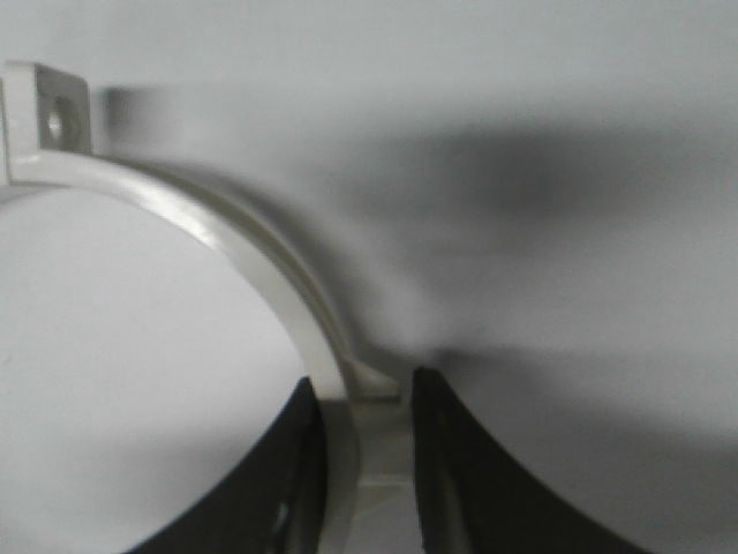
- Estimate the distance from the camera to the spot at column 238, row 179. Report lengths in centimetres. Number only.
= 12.6
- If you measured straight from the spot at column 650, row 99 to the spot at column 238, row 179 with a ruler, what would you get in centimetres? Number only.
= 9.1
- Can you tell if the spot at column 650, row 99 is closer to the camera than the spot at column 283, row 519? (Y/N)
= N
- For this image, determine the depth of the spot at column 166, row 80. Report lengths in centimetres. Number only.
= 12.4
